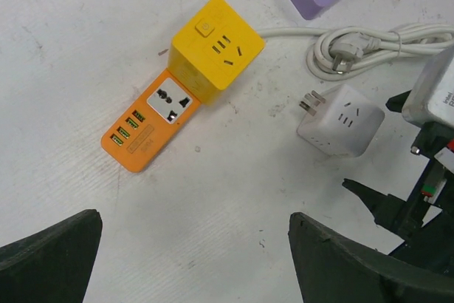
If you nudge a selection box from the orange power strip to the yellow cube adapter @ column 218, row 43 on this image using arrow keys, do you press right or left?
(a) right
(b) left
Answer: (a) right
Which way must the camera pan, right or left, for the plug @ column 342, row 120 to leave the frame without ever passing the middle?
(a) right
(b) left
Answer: (b) left
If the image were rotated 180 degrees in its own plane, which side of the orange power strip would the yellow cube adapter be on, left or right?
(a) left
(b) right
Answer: (a) left
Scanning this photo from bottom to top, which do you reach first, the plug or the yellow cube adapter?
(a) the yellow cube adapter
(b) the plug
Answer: (b) the plug
